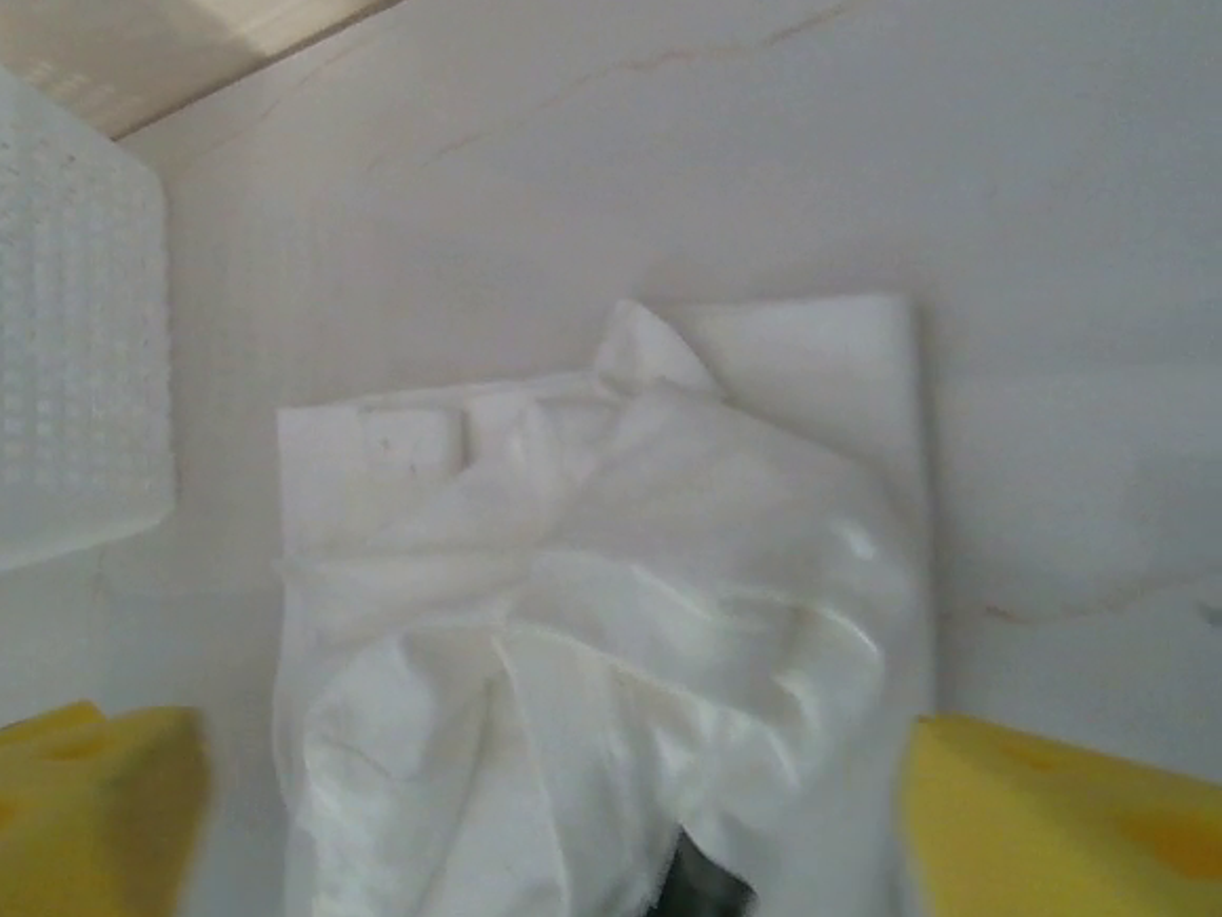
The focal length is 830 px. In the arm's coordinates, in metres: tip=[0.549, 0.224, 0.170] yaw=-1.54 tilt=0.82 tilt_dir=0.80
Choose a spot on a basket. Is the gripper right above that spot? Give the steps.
Basket: at (22, 268)
Spot straight below the gripper: (867, 636)
Error right in the picture: about -0.322 m
Error up in the picture: about 0.131 m
Picture right, in the arm's axes = (cos(yaw), sin(yaw)) = (cos(-1.54), sin(-1.54)) = (0.031, -1.000)
Picture up, in the arm's axes = (-sin(yaw), cos(yaw)) = (1.000, 0.031)
Move = error right * picture right + error up * picture up = -0.322 * (0.031, -1.000) + 0.131 * (1.000, 0.031) = (0.121, 0.326) m
Goal = tip + move = (0.549, 0.224) + (0.121, 0.326) = (0.670, 0.550) m
Distance to move = sqrt(0.121^2 + 0.326^2) = 0.348 m
Lined up (within 0.02 m)? 0.348 >= 0.02, so no
